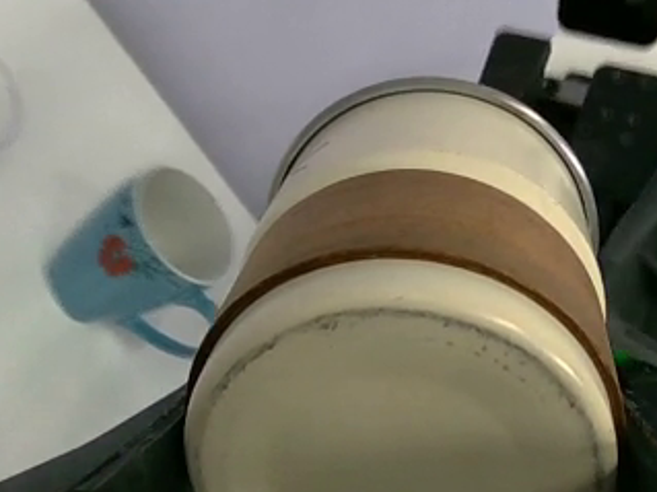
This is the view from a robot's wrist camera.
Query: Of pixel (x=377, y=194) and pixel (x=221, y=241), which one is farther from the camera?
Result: Pixel (x=221, y=241).
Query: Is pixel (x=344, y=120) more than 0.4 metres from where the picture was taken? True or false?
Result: False.
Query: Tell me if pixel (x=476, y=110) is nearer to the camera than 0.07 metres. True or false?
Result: False.
